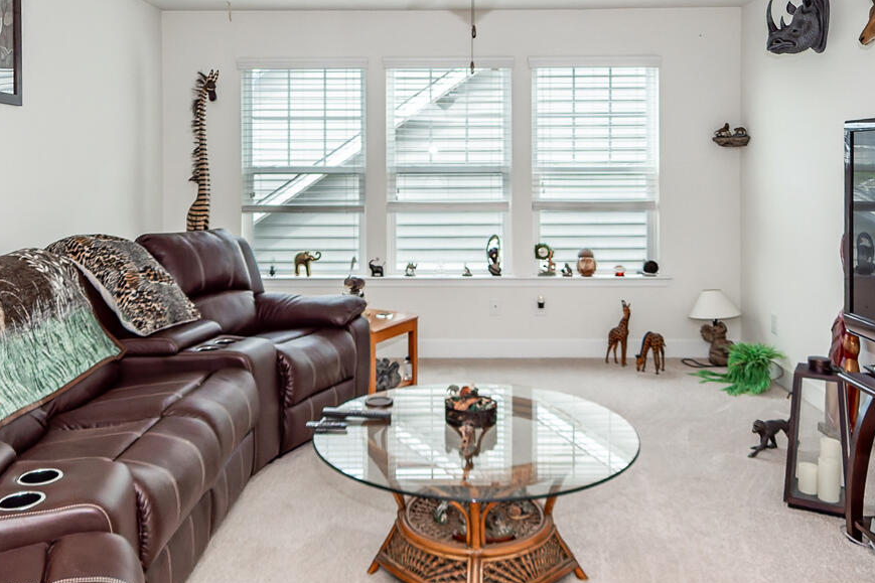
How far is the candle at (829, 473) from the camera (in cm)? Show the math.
Edges: (831, 436), (829, 504)
Actual span ~ 29.4 cm
Apparent span = sqrt((831 - 829)**2 + (504 - 436)**2) = 68 px
Focal length ~ 670 px
Depth = focal length * actual span / apparent span = 670 * 29.4 / 68 = 289.7 cm
